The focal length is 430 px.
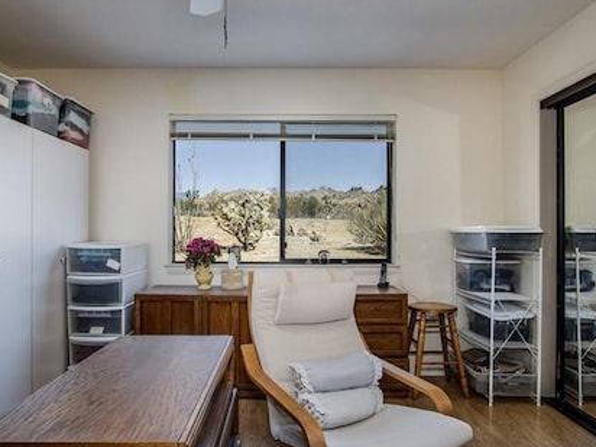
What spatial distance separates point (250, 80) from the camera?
3698 millimetres

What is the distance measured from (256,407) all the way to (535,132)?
293cm

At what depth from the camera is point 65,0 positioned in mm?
2515

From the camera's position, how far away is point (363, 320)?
10.6ft

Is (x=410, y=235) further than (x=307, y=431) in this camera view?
Yes

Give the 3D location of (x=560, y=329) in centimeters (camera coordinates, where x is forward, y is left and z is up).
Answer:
(328, -194, -78)

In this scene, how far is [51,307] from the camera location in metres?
2.96

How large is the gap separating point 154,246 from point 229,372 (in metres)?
1.98

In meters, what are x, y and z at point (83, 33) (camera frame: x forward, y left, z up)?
(2.95, 1.53, 1.34)

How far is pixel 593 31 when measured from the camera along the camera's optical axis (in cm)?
272

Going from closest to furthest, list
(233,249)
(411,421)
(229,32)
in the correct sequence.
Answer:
(411,421) < (229,32) < (233,249)

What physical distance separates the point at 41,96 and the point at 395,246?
3.00 meters

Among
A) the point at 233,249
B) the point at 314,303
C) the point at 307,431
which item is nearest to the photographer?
the point at 307,431

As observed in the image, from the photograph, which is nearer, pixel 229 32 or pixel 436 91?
pixel 229 32

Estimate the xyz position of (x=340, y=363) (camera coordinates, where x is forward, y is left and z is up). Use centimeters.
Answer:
(223, -22, -73)

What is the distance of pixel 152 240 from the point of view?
12.0ft

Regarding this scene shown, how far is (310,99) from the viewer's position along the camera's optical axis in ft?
12.3

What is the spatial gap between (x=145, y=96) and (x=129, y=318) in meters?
1.90

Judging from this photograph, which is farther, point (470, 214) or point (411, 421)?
point (470, 214)

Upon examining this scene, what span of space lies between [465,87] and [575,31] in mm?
997

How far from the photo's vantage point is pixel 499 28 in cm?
302

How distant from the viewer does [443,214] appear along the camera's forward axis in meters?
3.82

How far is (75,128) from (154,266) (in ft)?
4.27
